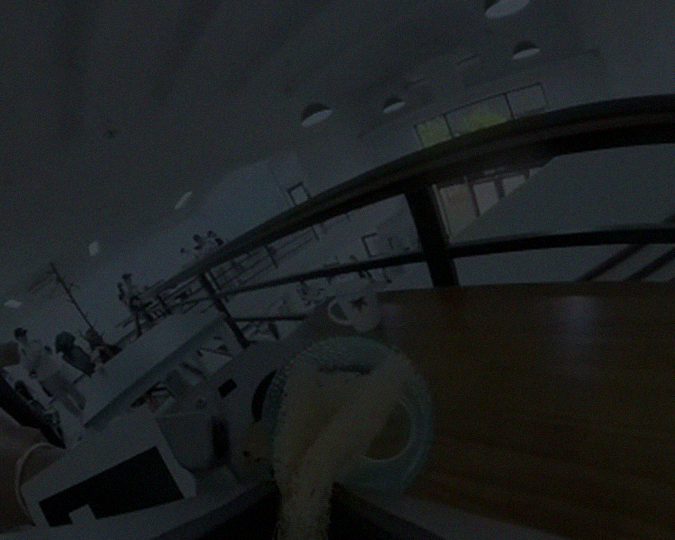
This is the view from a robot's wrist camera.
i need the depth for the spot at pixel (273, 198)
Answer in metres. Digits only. 4.581
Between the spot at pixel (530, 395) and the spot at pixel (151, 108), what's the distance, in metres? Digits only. 4.196
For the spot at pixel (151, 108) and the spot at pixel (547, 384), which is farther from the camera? spot at pixel (151, 108)
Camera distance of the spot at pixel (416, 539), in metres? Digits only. 0.050
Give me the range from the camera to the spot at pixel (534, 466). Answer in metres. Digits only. 0.205
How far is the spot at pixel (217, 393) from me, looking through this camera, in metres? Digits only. 0.134
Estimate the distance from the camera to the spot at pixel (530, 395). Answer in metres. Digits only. 0.286
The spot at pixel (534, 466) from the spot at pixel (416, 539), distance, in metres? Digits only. 0.262
